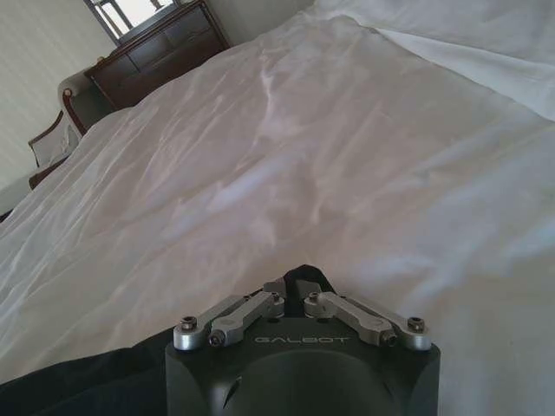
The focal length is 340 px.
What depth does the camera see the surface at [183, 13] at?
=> 2.613 m
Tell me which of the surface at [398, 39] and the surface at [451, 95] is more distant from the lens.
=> the surface at [398, 39]
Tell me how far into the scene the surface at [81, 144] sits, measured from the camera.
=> 1.335 m
